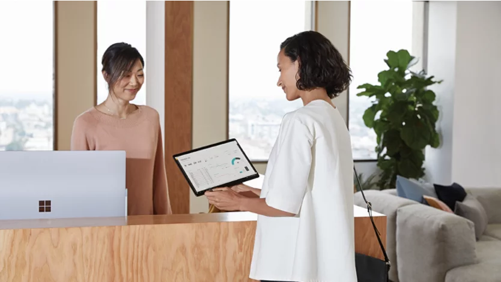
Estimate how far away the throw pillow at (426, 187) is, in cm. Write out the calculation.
Opposite edges: (408, 178), (437, 197)
Real span ≈ 31.6 cm
Span in pixels = √((437 - 408)² + (197 - 178)²) = 35 px
Focal length ≈ 520 px
Depth = focal length · real span / span in pixels = 520 · 31.6 / 35 = 469.5 cm
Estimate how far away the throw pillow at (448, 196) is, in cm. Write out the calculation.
Opposite edges: (433, 184), (455, 203)
Real span ≈ 26.9 cm
Span in pixels = √((455 - 433)² + (203 - 184)²) = 29 px
Depth = focal length · real span / span in pixels = 520 · 26.9 / 29 = 482.3 cm
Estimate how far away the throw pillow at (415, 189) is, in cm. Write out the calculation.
Opposite edges: (395, 182), (431, 195)
Real span ≈ 32.9 cm
Span in pixels = √((431 - 395)² + (195 - 182)²) = 38 px
Depth = focal length · real span / span in pixels = 520 · 32.9 / 38 = 450.2 cm
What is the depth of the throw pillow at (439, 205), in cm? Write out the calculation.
Opposite edges: (423, 198), (451, 209)
Real span ≈ 24.9 cm
Span in pixels = √((451 - 423)² + (209 - 198)²) = 30 px
Depth = focal length · real span / span in pixels = 520 · 24.9 / 30 = 431.6 cm
